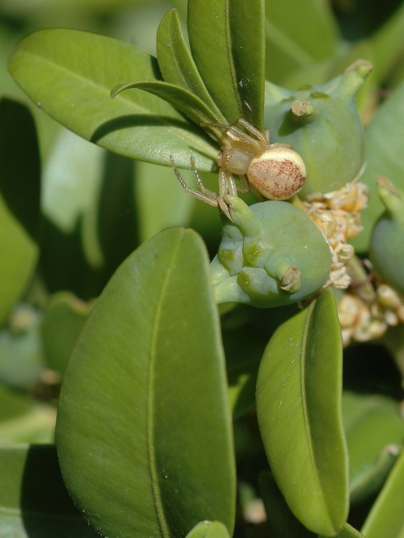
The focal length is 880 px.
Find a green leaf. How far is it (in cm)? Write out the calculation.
Pixel: (87, 99)
Endpoints: (19, 43), (215, 164)
Apparent size = √((215 - 19)² + (164 - 43)²) = 230 px
Physical size ≈ 1.7 cm
Depth = focal length · physical size / apparent size = 880 · 1.7 / 230 = 6.5 cm
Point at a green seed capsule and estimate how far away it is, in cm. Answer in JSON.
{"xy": [321, 127], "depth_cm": 6.1}
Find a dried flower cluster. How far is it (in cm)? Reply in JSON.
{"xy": [339, 225], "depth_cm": 6.5}
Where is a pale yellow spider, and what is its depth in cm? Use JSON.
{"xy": [250, 168], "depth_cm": 6.1}
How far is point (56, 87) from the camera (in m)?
0.065
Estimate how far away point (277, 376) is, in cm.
5.9
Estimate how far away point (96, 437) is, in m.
0.056
